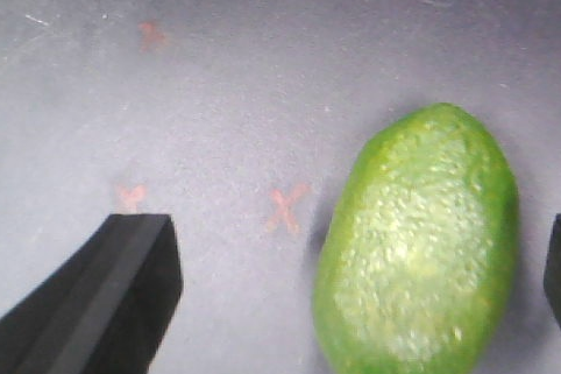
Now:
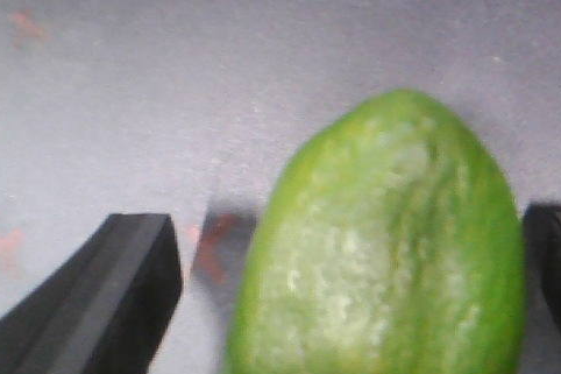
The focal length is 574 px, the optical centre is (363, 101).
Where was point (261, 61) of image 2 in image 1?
[331, 73]
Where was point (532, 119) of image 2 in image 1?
[525, 129]
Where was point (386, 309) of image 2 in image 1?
[438, 233]
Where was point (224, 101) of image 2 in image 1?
[302, 101]
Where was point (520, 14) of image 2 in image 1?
[522, 55]
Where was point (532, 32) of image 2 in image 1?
[529, 68]
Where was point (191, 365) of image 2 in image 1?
[271, 288]
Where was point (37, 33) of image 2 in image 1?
[161, 40]
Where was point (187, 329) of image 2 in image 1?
[270, 262]
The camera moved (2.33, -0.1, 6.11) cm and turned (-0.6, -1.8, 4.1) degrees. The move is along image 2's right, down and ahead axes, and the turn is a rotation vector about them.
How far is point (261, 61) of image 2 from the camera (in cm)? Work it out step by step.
Same point in image 1: (331, 73)
Lens distortion: small
With the camera's turn undone = (331, 73) rotated by (0.6, 1.8, -4.1) degrees = (347, 69)
Parallax in x = 347 - 261 = 86 px
Pixels from centre = 347 - 363 = -16 px
Depth = (focal length * move right - pixels from centre * move ahead) / parallax = (574 * 2.33 - (-16) * 6.11) / 86 = (1337.42 - (-97.76)) / 86 = 1435.18 / 86 = 16.7 cm
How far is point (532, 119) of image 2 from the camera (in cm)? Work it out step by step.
Same point in image 1: (525, 129)
Lens distortion: small
With the camera's turn undone = (525, 129) rotated by (0.6, 1.8, -4.1) degrees = (546, 111)
Parallax in x = 546 - 532 = 14 px
Pixels from centre = 546 - 363 = 183 px
Depth = (focal length * move right - pixels from centre * move ahead) / parallax = (574 * 2.33 - 183 * 6.11) / 14 = (1337.42 - 1118.13) / 14 = 219.29 / 14 = 15.7 cm
